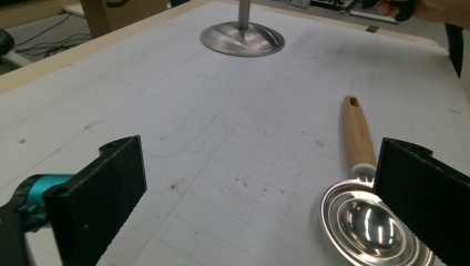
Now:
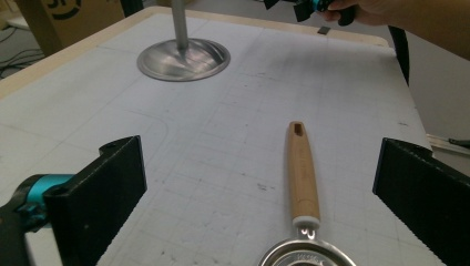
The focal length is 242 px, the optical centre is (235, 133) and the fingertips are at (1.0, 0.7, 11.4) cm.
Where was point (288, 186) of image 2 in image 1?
[344, 146]
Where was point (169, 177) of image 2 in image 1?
[237, 126]
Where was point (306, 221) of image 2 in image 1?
[366, 167]
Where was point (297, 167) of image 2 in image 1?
[355, 129]
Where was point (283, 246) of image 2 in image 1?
[342, 184]
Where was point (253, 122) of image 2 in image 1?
[309, 94]
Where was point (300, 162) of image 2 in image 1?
[358, 125]
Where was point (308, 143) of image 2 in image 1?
[363, 113]
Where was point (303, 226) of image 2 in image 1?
[362, 173]
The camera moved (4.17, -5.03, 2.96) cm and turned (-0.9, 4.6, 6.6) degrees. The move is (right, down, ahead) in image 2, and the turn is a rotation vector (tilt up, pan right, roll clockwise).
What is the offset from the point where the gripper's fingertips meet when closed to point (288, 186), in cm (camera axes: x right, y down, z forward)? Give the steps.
Same point in image 1: (344, 146)
Lens distortion: small
Corrected for the turn = (344, 146) rotated by (0.9, -4.6, -6.6) degrees = (322, 131)
Parallax in y = 131 - 186 = -55 px
Pixels from centre = 131 - 133 = -2 px
Depth = (focal length × move down - pixels from centre × move ahead) / parallax = (242 × (-5.03) - (-2) × 2.96) / (-55) = (-1217.26 - (-5.92)) / (-55) = -1211.34 / (-55) = 22.0 cm
Right of the camera = (x - centre x) × depth / focal length = (288 - 235) × 22.0 / 242 = 4.8 cm
Down from the camera = (y - centre y) × depth / focal length = (186 - 133) × 22.0 / 242 = 4.8 cm
From the fingertips = (right, down, depth) - fingertips = (4.8, 4.8, 22.0) - (1.0, 0.7, 11.4) = (3.8, 4.1, 10.6) cm
Between the fingers? no
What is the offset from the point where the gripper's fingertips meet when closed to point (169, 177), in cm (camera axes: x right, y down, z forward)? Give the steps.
Same point in image 1: (237, 126)
Lens distortion: small
Corrected for the turn = (237, 126) rotated by (0.9, -4.6, -6.6) degrees = (217, 123)
Parallax in y = 123 - 177 = -54 px
Pixels from centre = 123 - 133 = -10 px
Depth = (focal length × move down - pixels from centre × move ahead) / parallax = (242 × (-5.03) - (-10) × 2.96) / (-54) = (-1217.26 - (-29.6)) / (-54) = -1187.66 / (-54) = 22.0 cm
Right of the camera = (x - centre x) × depth / focal length = (169 - 235) × 22.0 / 242 = -6.0 cm
Down from the camera = (y - centre y) × depth / focal length = (177 - 133) × 22.0 / 242 = 4.0 cm
From the fingertips = (right, down, depth) - fingertips = (-6.0, 4.0, 22.0) - (1.0, 0.7, 11.4) = (-7.0, 3.3, 10.6) cm
Between the fingers? no
